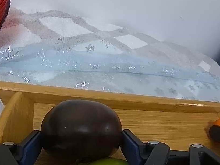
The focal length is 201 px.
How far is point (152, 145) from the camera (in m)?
0.101
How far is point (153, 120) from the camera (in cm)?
24.3
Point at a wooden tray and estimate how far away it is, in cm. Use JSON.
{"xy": [111, 98], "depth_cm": 23.1}
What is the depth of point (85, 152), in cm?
12.4
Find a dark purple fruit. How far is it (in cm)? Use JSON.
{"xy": [81, 130], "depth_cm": 12.3}
